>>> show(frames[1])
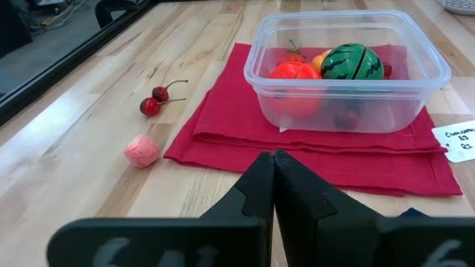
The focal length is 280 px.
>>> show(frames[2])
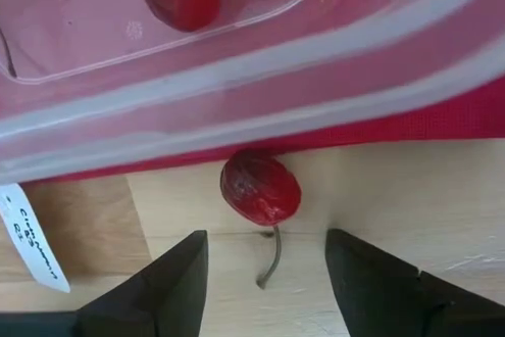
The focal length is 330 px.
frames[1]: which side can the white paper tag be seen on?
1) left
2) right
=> 2)
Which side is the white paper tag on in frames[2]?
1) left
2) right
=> 1)
